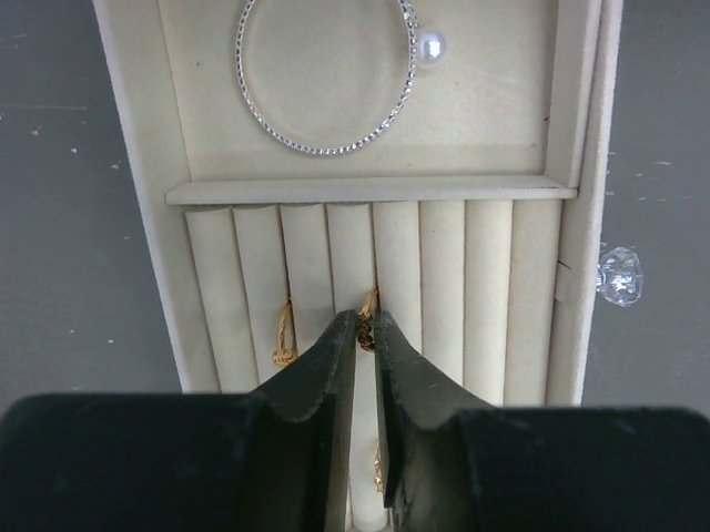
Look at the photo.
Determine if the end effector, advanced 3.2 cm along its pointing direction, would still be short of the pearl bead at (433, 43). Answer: yes
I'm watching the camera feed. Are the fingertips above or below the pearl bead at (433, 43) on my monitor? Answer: In the image, the fingertips are below the pearl bead at (433, 43).
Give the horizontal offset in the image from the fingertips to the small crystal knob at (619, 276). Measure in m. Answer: 0.091 m right or so.
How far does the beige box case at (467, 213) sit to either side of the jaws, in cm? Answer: It's 3.2 cm right.
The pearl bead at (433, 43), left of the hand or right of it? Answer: right
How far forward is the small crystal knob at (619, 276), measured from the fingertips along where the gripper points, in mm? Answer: 16 mm ahead.
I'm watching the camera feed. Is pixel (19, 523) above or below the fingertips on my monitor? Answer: Pixel (19, 523) appears below the fingertips in the photo.
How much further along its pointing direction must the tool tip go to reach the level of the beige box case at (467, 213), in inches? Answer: 0.7 in.
